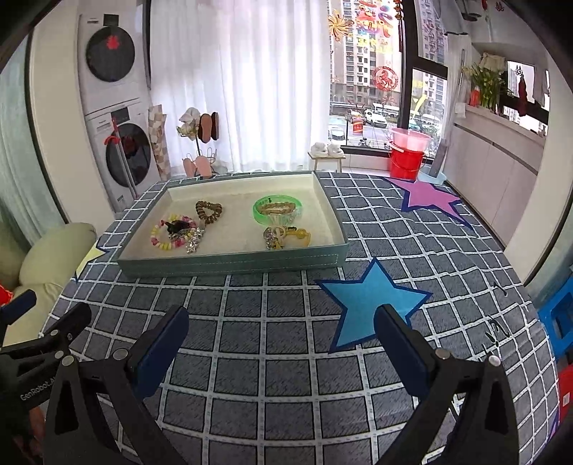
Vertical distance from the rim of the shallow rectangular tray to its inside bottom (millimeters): 31
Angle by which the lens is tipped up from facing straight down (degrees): 52
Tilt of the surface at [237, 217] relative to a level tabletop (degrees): 1
